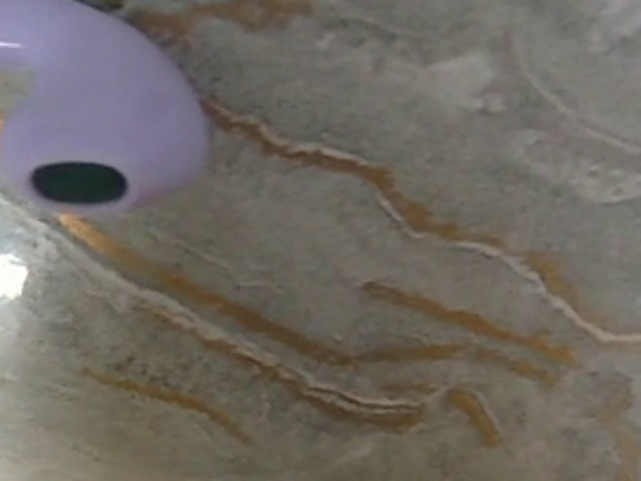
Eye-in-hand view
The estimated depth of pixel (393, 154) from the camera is 2.9 inches.
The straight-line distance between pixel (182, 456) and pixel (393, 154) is 1.5 inches.
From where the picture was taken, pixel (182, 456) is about 3.4 inches away.
